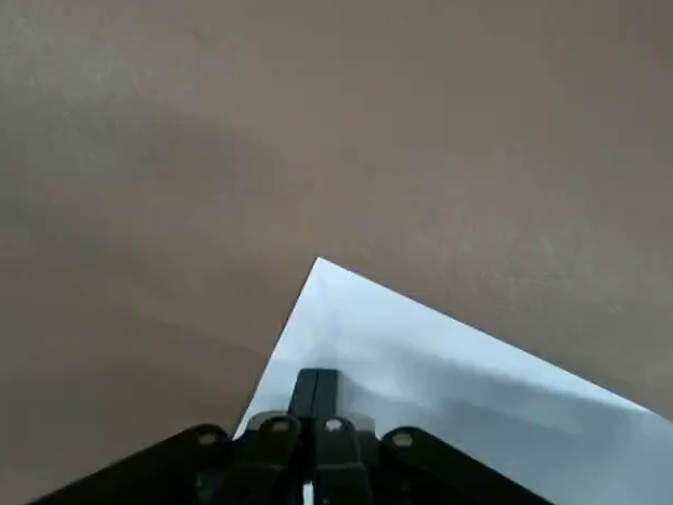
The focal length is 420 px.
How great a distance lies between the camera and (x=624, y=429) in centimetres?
16.9

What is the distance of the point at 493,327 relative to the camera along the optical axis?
0.161m

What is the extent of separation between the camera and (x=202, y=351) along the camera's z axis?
6.01 inches

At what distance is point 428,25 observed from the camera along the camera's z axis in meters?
0.148

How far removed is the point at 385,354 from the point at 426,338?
1.7 cm

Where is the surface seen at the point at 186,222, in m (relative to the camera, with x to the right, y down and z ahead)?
(-0.052, -0.010, 0.147)

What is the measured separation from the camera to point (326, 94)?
0.147 metres

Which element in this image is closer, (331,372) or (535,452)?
(331,372)

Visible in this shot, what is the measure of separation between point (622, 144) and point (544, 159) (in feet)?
0.105

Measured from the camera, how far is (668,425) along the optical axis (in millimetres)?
171

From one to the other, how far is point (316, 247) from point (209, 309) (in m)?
0.044

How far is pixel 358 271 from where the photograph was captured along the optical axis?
0.508ft

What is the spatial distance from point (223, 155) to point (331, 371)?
84mm

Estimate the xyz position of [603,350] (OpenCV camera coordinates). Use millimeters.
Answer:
(107, 40, 166)

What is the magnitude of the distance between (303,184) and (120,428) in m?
0.111

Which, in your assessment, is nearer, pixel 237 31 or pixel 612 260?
pixel 237 31

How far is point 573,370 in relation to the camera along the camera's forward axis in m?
0.166

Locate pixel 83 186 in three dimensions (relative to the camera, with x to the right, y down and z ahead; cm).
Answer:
(-8.6, -2.2, 14.3)

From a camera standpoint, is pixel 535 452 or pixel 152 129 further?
pixel 535 452

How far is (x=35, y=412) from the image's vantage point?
14.9 cm

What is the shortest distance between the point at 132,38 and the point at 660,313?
0.730ft
